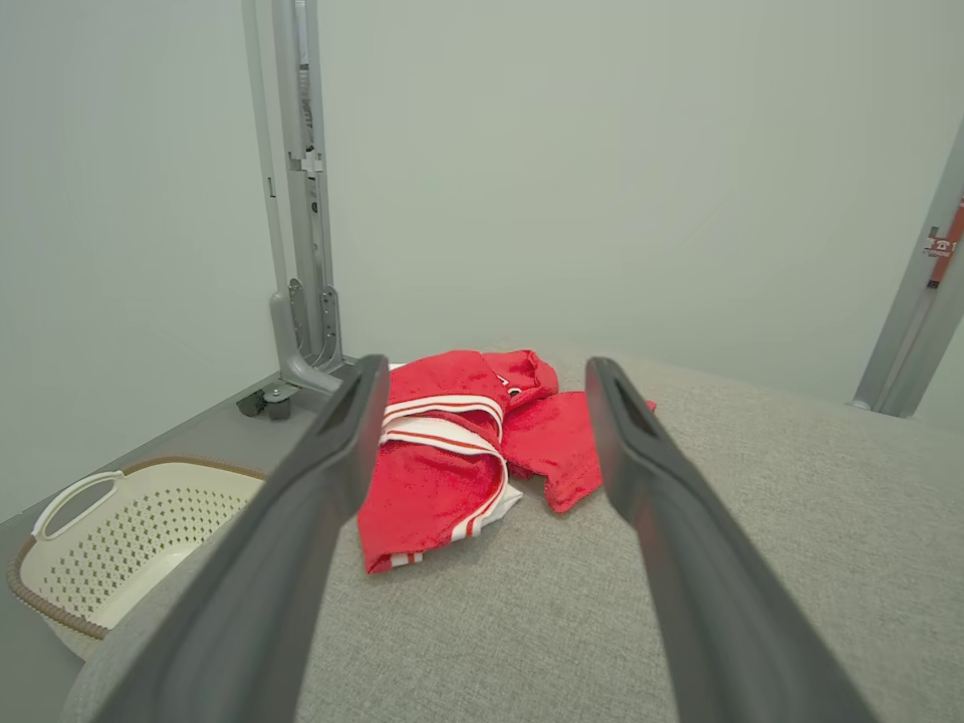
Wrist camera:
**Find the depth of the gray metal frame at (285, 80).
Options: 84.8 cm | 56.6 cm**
84.8 cm

